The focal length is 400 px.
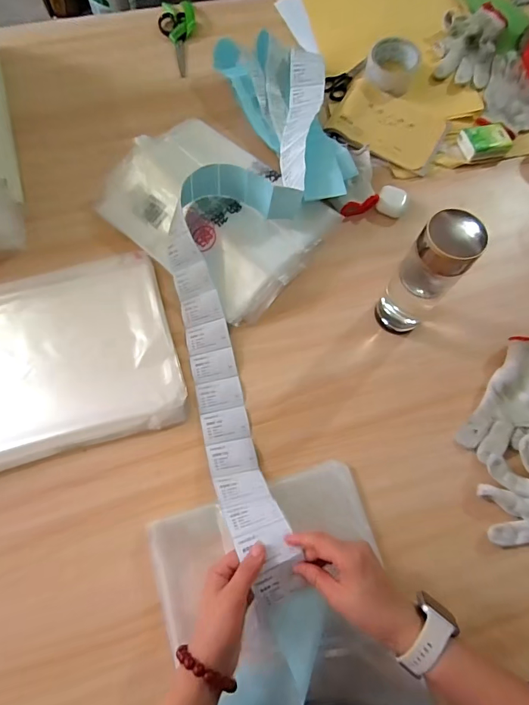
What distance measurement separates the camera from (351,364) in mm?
561

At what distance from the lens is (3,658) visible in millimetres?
431

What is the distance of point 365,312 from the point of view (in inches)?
22.60

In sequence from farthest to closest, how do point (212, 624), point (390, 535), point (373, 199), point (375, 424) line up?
point (373, 199), point (375, 424), point (390, 535), point (212, 624)

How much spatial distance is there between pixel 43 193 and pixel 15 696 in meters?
0.648

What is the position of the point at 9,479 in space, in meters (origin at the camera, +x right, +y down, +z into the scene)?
(-0.306, 0.152, 0.486)

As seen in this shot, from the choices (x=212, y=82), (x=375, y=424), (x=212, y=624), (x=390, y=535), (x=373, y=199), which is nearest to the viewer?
(x=212, y=624)

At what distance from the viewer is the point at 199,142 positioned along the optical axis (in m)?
0.630

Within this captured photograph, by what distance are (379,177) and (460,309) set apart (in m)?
0.258

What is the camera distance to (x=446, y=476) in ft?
1.670

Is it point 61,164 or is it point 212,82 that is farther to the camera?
point 212,82

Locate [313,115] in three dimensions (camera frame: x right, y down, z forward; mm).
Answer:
(75, -367, 628)

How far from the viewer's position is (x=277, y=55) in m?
0.716

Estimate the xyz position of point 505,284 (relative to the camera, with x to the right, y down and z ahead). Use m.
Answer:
(0.367, -0.103, 0.616)

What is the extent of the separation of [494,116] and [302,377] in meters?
0.587

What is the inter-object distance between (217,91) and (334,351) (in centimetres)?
52.9

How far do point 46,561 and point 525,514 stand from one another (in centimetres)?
56.2

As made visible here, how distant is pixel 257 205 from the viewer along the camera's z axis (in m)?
0.589

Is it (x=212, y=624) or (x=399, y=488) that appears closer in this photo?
(x=212, y=624)

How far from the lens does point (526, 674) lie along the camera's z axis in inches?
16.86

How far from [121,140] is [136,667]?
2.495 feet

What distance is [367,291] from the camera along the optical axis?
22.68 inches

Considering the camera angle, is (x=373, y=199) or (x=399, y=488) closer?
(x=399, y=488)
